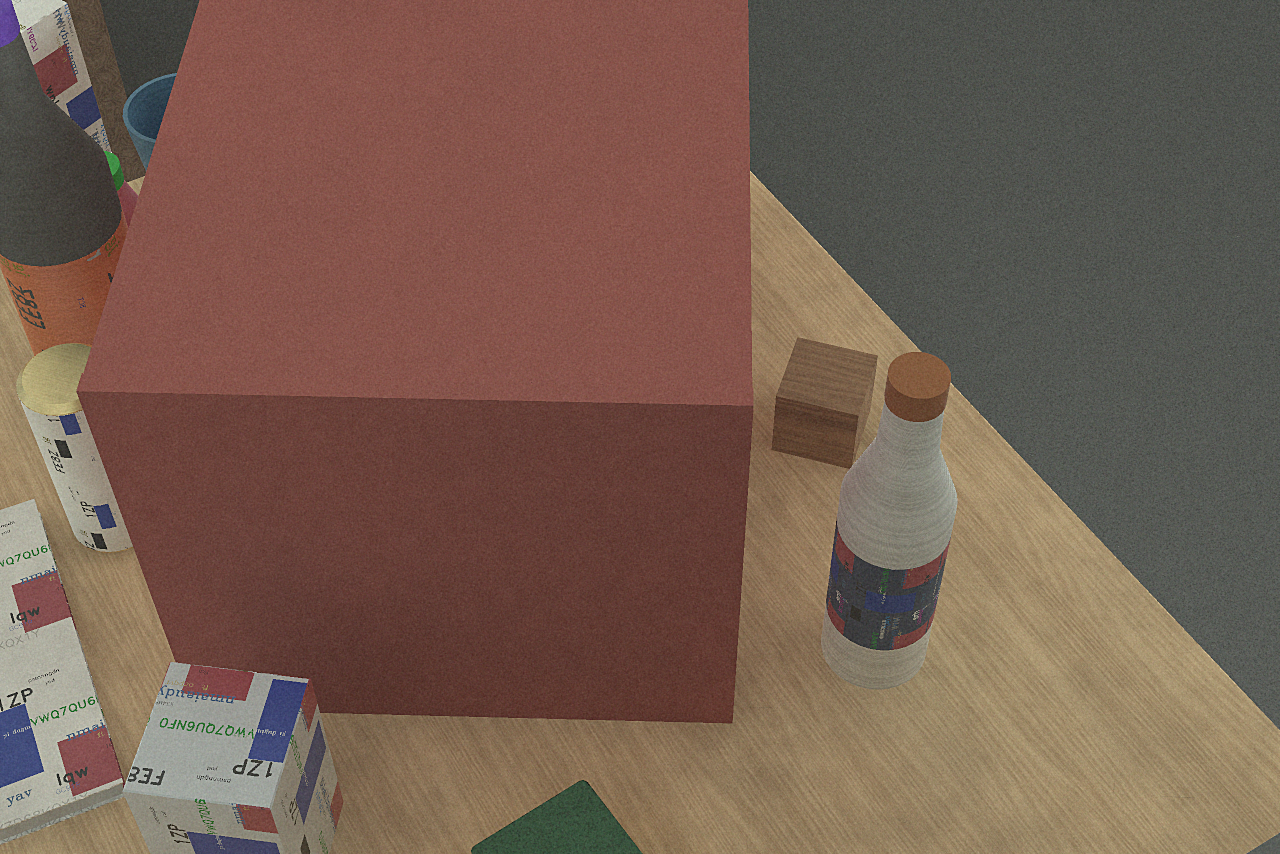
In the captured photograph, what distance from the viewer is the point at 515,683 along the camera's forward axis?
97.5 centimetres

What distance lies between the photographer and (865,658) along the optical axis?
99.2cm

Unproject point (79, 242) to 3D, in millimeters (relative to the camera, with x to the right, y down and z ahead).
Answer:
(-316, -104, 1018)

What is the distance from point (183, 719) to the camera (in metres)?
0.860

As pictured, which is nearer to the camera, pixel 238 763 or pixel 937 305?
pixel 238 763

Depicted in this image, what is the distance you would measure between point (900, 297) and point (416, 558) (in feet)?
5.127

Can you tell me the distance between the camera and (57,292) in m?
1.038

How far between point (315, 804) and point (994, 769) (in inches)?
14.31

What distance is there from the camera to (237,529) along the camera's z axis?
2.877 ft

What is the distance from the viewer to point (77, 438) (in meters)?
0.993

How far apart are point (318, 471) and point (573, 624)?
16.7 cm

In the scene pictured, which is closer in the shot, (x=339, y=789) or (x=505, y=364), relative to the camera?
(x=505, y=364)

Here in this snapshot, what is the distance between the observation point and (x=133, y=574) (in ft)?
3.501

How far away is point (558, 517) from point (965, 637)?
0.970 feet

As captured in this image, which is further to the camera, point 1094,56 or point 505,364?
point 1094,56

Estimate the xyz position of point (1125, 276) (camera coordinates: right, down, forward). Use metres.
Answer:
(0.644, -0.200, 2.391)

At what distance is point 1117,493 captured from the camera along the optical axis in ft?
7.069
